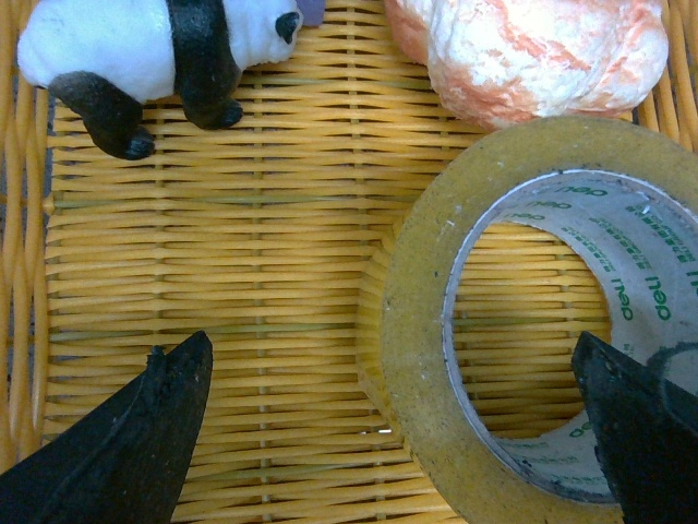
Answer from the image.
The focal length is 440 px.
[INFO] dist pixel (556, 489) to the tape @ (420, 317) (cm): 5.0
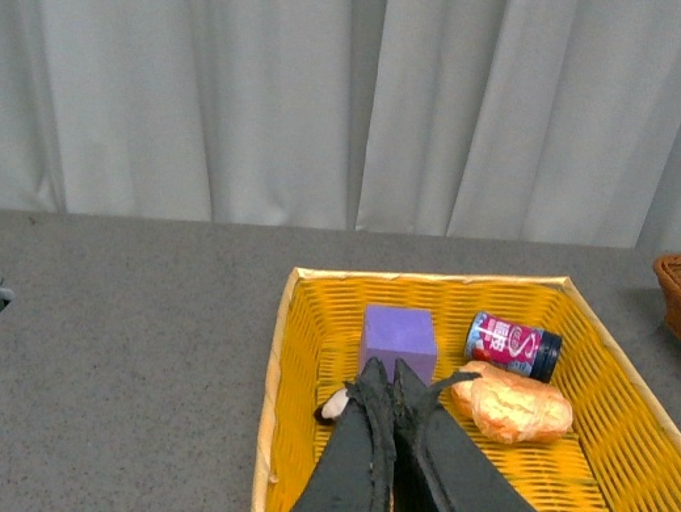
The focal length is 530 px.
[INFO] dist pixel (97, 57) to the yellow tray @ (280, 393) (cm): 47.4
